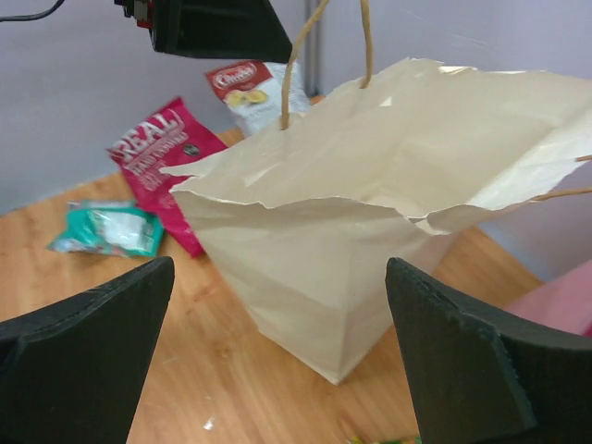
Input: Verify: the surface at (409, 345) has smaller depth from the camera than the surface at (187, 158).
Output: yes
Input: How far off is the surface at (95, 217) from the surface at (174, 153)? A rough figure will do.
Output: About 16 cm, straight-line.
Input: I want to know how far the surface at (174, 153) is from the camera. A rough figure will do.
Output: The depth is 59 cm.
